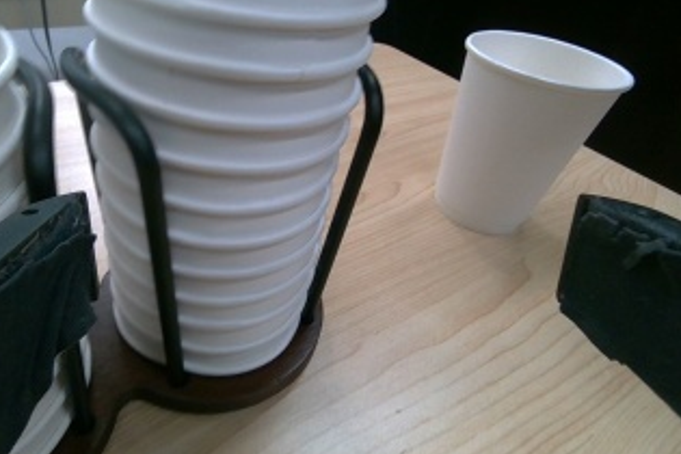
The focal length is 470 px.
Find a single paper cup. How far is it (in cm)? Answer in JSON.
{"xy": [522, 124], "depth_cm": 25.6}
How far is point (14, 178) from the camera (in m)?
0.11
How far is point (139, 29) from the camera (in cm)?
11.4
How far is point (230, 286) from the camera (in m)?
0.16
